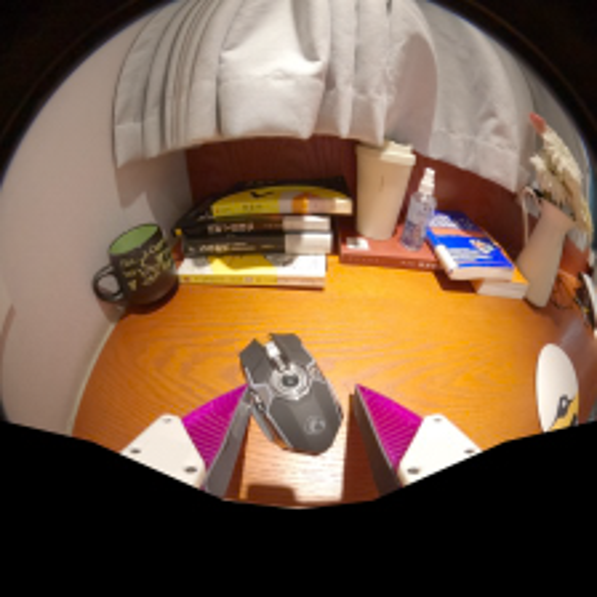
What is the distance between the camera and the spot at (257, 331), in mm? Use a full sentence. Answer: The distance from the camera to the spot at (257, 331) is 259 mm.
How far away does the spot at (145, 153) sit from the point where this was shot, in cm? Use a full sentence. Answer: Measured from the camera, the spot at (145, 153) is 23.8 cm away.
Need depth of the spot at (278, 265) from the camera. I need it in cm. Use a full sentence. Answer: The spot at (278, 265) is at a depth of 30.7 cm.
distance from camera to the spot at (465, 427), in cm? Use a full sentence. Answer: The range from the camera to the spot at (465, 427) is 15.8 cm.
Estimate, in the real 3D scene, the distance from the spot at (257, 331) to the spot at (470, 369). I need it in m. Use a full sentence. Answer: The distance from the spot at (257, 331) to the spot at (470, 369) is 0.258 m.
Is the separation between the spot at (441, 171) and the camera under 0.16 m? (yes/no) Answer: no
